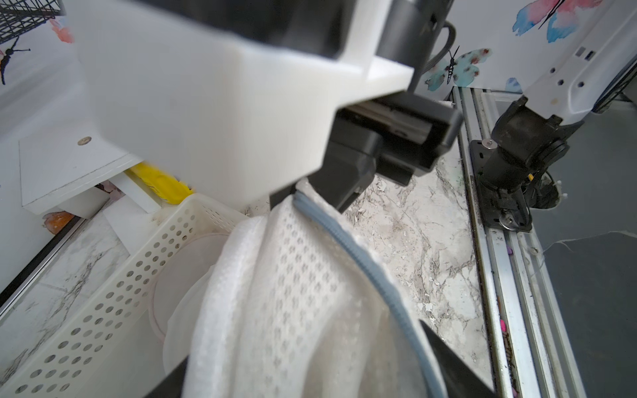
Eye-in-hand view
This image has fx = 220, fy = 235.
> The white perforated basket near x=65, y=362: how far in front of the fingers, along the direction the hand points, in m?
about 0.093 metres
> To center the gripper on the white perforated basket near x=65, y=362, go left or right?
left
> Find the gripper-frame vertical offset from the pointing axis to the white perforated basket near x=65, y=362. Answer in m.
down 0.187 metres
